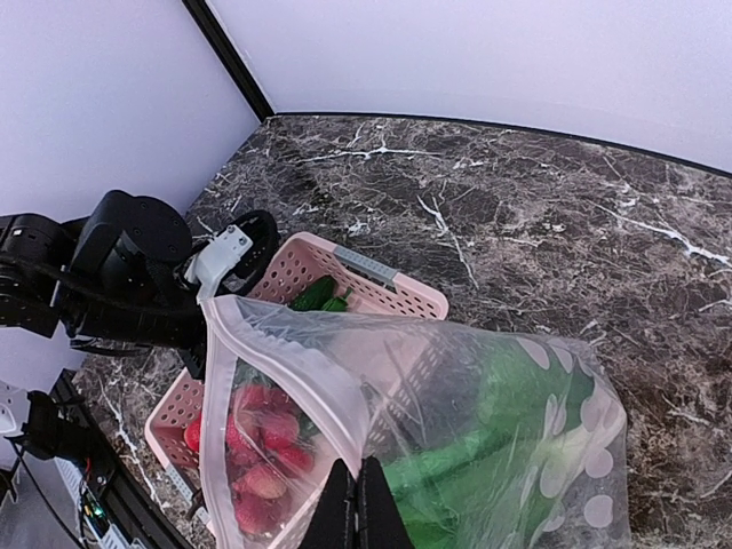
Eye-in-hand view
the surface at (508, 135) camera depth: 52.9 centimeters.
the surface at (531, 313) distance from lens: 37.7 centimeters.
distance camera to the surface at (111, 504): 41.6 centimeters.
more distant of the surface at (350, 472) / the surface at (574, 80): The surface at (574, 80).
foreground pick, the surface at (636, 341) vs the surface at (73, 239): The surface at (73, 239).
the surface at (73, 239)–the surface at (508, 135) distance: 55.7 centimeters.
